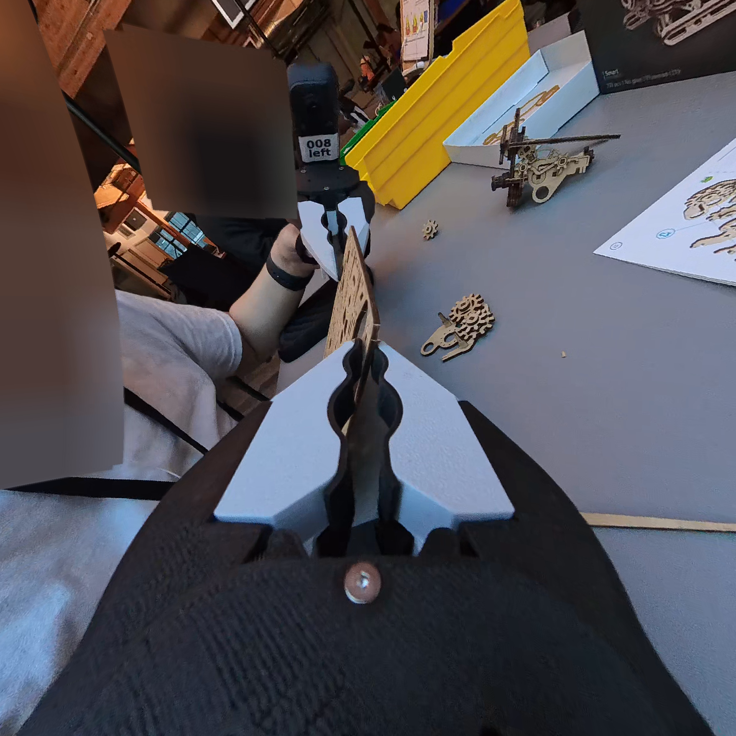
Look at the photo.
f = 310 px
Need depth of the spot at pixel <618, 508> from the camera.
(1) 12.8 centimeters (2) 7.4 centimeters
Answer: 1
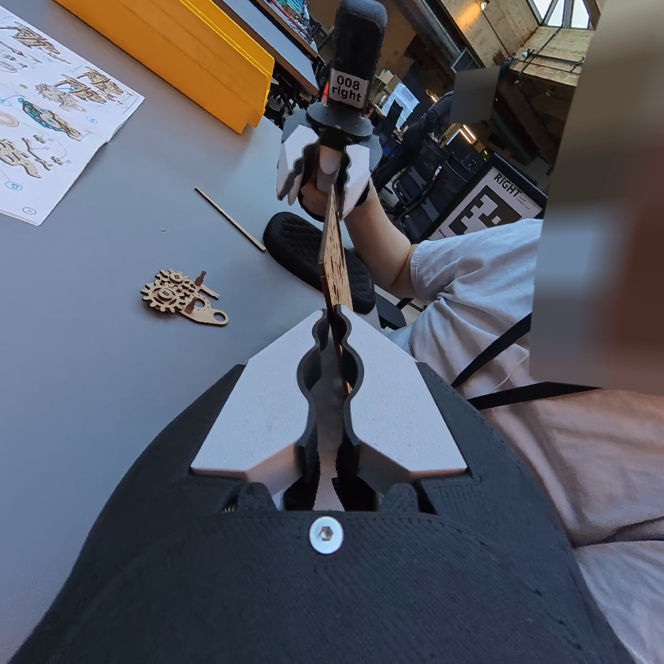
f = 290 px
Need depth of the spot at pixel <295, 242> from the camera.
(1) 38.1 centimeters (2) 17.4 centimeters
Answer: 1
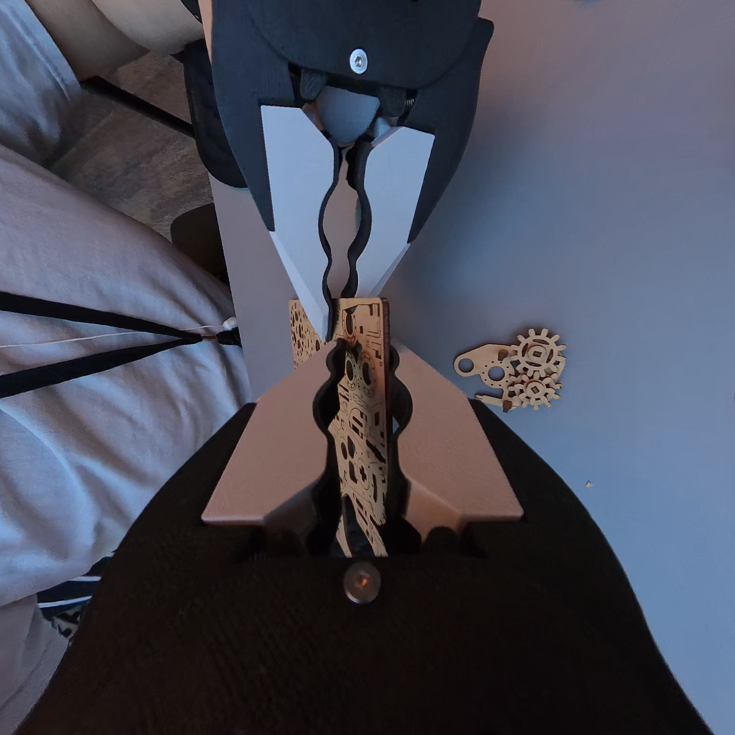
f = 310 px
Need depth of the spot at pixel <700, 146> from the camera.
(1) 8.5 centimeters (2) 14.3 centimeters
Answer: 2
